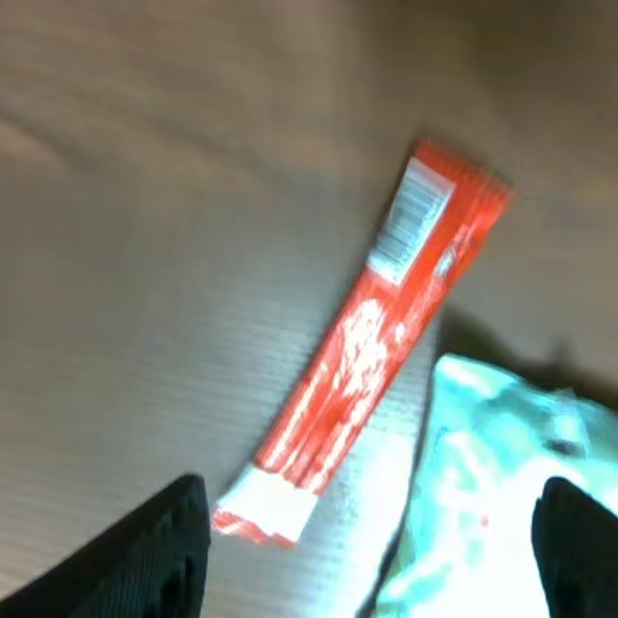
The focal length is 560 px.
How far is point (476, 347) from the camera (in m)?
0.190
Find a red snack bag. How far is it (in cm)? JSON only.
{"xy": [452, 198], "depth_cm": 17.8}
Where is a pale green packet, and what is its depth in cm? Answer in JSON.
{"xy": [512, 436], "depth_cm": 17.3}
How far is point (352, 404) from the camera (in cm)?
19.8
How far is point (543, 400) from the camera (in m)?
0.180
